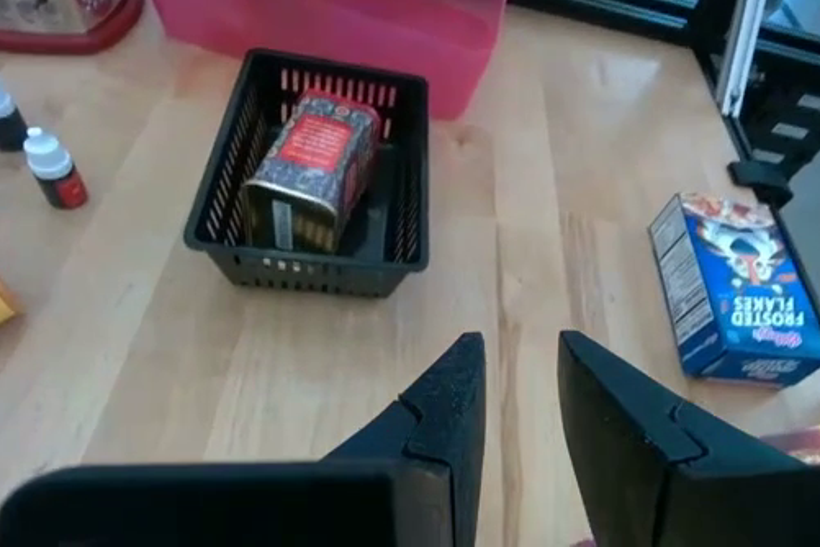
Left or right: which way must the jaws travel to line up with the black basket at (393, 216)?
Going by the photo, left.
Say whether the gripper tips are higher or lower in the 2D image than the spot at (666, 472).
In the 2D image, the gripper tips appear higher than the spot at (666, 472).
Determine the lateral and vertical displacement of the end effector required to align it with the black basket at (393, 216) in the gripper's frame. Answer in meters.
The gripper should go 0.06 m to the left and 0.03 m down.
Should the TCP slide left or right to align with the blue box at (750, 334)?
Looks like right.
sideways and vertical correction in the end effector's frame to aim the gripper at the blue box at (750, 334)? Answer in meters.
The sideways and vertical offset from the gripper's axis to the blue box at (750, 334) is 0.15 m to the right and 0.09 m down.
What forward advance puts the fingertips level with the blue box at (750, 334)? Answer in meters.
0.17 m in the pointing direction.
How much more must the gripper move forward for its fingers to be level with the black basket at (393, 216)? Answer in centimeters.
The black basket at (393, 216): 22 cm.
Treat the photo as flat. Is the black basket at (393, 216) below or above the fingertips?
In the photo, the black basket at (393, 216) is above the fingertips.
